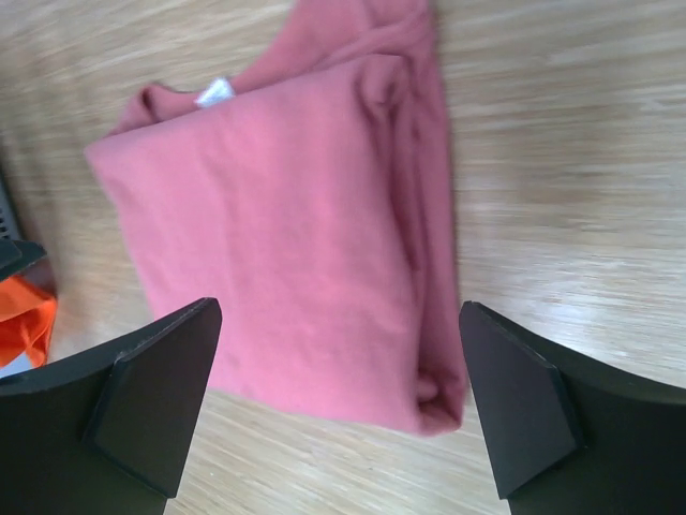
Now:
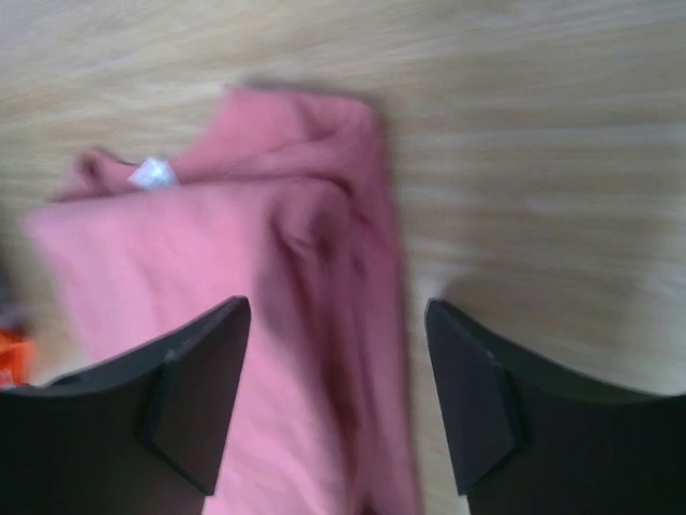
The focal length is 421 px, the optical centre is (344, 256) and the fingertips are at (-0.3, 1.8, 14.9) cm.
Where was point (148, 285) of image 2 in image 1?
[220, 184]
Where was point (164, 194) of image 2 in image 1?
[240, 96]
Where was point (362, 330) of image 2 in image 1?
[421, 187]
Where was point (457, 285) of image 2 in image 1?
[496, 139]
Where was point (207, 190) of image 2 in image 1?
[285, 81]
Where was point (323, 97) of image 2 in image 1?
out of view
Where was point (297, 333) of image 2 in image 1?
[369, 184]
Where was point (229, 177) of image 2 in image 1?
[303, 74]
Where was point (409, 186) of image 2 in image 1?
[456, 63]
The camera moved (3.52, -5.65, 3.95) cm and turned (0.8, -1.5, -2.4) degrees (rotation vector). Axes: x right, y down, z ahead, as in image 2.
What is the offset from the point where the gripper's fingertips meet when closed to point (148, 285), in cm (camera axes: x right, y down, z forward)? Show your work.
In image 1: (220, 184)
Lens distortion: small
With the camera's turn undone = (220, 184) rotated by (-0.8, 1.5, 2.4) degrees = (235, 186)
Shift in y = 186 - 285 = -99 px
Pixels from centre = 186 - 256 = -70 px
Depth = (focal length * move down - pixels from centre * move ahead) / shift = (421 * (-5.65) - (-70) * 3.95) / (-99) = (-2378.65 - (-276.5)) / (-99) = -2102.15 / (-99) = 21.2 cm
Right of the camera = (x - centre x) * depth / focal length = (148 - 344) * 21.2 / 421 = -9.9 cm
Down from the camera = (y - centre y) * depth / focal length = (285 - 256) * 21.2 / 421 = 1.5 cm
From the fingertips = (right, down, depth) - fingertips = (-9.9, 1.5, 21.2) - (-0.3, 1.8, 14.9) = (-9.6, -0.3, 6.3) cm
Between the fingers? no
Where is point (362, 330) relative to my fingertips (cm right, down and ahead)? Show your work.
In image 1: (421, 187)
Lens distortion: small
With the camera's turn undone = (421, 187) rotated by (-0.8, 1.5, 2.4) degrees = (435, 196)
Shift in y = 196 - 330 = -134 px
Pixels from centre = 196 - 256 = -60 px
Depth = (focal length * move down - pixels from centre * move ahead) / shift = (421 * (-5.65) - (-60) * 3.95) / (-134) = (-2378.65 - (-237)) / (-134) = -2141.65 / (-134) = 16.0 cm
Right of the camera = (x - centre x) * depth / focal length = (362 - 344) * 16.0 / 421 = 0.7 cm
Down from the camera = (y - centre y) * depth / focal length = (330 - 256) * 16.0 / 421 = 2.8 cm
From the fingertips = (right, down, depth) - fingertips = (0.7, 2.8, 16.0) - (-0.3, 1.8, 14.9) = (1.0, 1.0, 1.1) cm
Between the fingers? maybe
